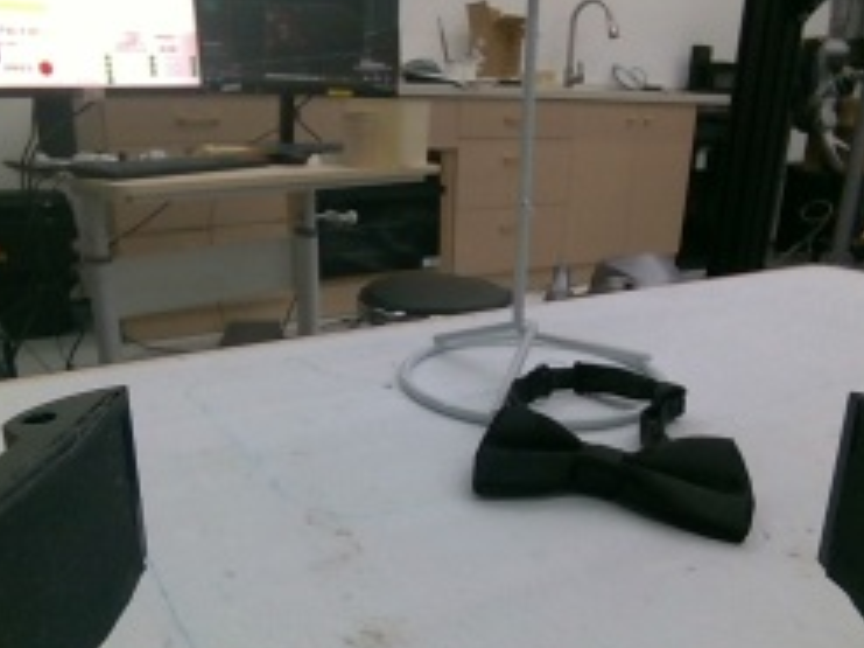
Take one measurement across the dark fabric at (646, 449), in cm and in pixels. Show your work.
Real size ≈ 9.4 cm
Opposite edges: (490, 421), (744, 467)
Size in pixels = √((744 − 490)² + (467 − 421)²) = 258 px
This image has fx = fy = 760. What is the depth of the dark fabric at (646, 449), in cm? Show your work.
Depth = focal length × real size / size in pixels = 760 × 9.4 / 258 = 27.7 cm
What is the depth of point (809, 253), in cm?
351.4
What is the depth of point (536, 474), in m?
0.275
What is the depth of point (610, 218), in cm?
334.6
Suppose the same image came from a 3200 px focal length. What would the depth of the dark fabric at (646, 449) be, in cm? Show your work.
Depth = focal length × real size / size in pixels = 3200 × 9.4 / 258 = 116.6 cm
